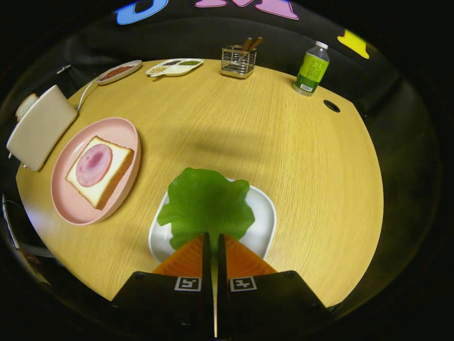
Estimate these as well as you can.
Question: Can you tell how far the bread slice at (117, 161) is from the camera? Reply in plain English.
Answer: Somewhere near 18.9 cm.

Question: Now find how far the bread slice at (117, 161) is from the wooden tabletop at (278, 142). Reply in plain English.
Answer: It's about 25.8 cm.

Question: Is it the case that the wooden tabletop at (278, 142) lies farther from the camera than the white tray at (264, 217)? Reply YES or NO.
Answer: YES

Question: The leafy greens at (205, 203) vs point (92, 126): is the first one nearer the camera? Reply YES or NO.
Answer: YES

Question: What's the distance from my viewpoint to point (195, 221)? Reply in plain English.
Answer: About 15.7 cm from the camera.

Question: hey which is further back, point (130, 188) or point (243, 157)
Reply in plain English.
Answer: Point (243, 157) is more distant.

Question: Tell which is farther away: point (272, 205) or point (312, 139). Reply in plain English.
Answer: point (312, 139)

Question: Could you tell me how far apart point (95, 114) and point (312, 139) really are? Reply in plain English.
Answer: Close to 52.1 cm.

